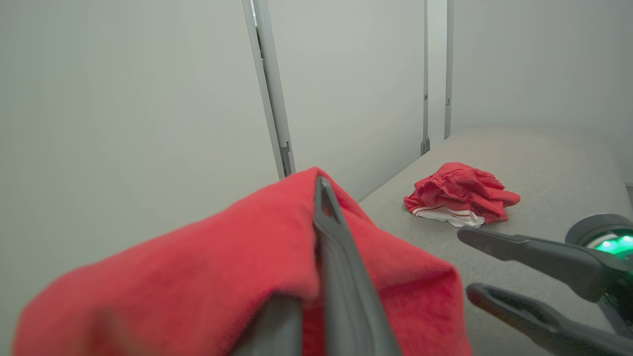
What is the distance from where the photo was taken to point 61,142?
16.93 inches

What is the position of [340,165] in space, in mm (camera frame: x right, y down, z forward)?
(100, -50, 1029)

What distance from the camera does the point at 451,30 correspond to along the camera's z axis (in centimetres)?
120.7

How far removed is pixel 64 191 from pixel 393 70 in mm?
1237

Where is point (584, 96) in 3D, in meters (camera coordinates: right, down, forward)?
(1.059, -0.319, 0.914)

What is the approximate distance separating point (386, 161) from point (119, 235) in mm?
1118

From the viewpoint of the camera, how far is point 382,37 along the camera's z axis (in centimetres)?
105.9

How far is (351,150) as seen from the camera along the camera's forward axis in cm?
105.9

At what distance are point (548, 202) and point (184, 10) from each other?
90.1 centimetres

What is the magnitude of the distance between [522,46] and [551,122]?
1.157ft

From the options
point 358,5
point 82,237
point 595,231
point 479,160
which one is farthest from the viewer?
point 358,5

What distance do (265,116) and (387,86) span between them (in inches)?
27.46

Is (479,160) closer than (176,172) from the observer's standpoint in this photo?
No

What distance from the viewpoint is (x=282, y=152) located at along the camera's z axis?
2.648 ft

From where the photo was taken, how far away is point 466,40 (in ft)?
3.850

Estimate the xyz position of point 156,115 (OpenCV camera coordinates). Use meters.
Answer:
(-0.347, -0.136, 0.532)

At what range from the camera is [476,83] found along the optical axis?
120.7 cm

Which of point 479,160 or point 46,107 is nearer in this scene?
point 46,107

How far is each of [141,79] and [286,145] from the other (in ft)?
1.374

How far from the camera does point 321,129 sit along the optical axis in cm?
90.7

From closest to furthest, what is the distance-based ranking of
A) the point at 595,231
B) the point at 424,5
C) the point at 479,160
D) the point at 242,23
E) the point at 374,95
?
the point at 595,231, the point at 242,23, the point at 479,160, the point at 374,95, the point at 424,5

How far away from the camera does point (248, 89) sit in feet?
2.216
